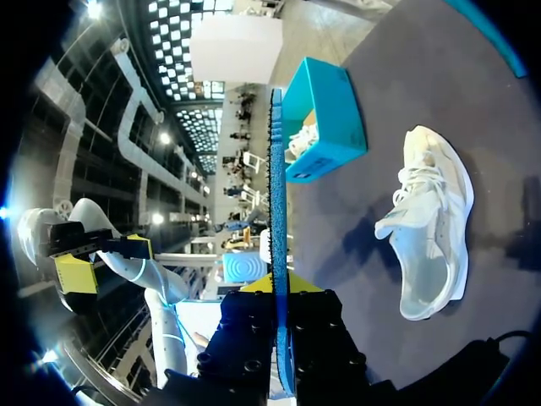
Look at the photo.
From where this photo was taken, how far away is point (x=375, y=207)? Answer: I'd estimate 367 mm.
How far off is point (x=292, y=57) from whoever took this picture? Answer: 2933 mm.
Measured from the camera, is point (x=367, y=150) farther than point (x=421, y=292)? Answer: yep
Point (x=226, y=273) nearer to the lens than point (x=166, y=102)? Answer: yep
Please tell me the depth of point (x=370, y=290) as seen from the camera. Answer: Maybe 364 mm.
